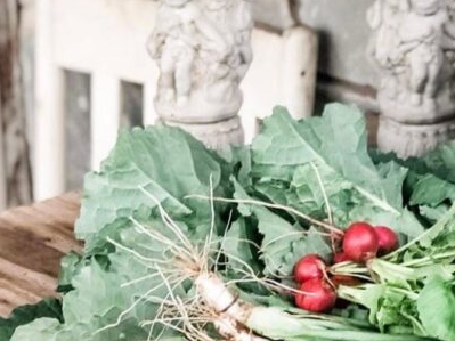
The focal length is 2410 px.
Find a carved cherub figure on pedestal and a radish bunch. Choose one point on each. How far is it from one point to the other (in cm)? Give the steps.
Carved cherub figure on pedestal: at (201, 42), depth ≈ 182.3 cm
Radish bunch: at (330, 279), depth ≈ 165.9 cm
Gap across the image ≈ 20.2 cm
Depth gap = 182.3 - 165.9 = 16.4 cm
Total distance = √(gap across the image² + depth gap²) = √(20.2² + 16.4²) = 26.0 cm
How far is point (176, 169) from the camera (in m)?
1.750
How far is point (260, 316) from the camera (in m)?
1.620
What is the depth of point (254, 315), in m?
1.621
